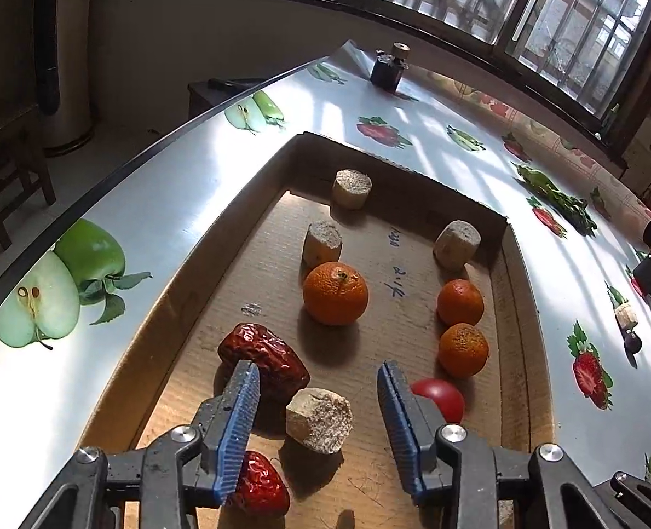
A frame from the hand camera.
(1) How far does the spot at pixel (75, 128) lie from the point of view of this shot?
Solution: Roughly 1.284 m.
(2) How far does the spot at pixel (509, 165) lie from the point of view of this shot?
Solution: Roughly 0.500 m.
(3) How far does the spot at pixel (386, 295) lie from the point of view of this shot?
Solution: Roughly 0.214 m.
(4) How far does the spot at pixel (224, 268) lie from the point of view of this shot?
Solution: Roughly 0.193 m.
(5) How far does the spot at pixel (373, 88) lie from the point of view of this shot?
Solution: Roughly 0.552 m.
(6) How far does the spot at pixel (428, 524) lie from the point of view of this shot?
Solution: Roughly 0.122 m.
